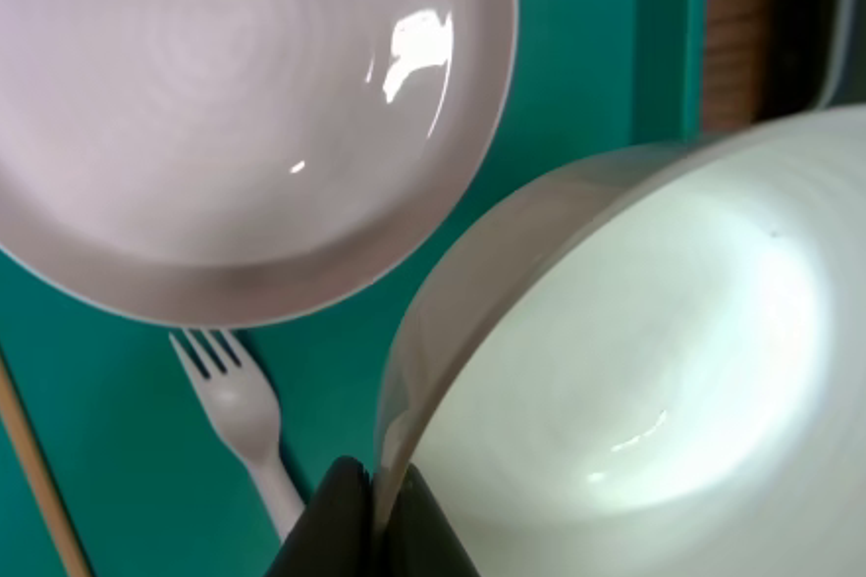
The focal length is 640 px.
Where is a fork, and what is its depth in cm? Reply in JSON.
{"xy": [226, 377], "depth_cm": 22.4}
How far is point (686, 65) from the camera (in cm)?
20.0
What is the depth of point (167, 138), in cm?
20.9
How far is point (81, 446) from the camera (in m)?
0.234
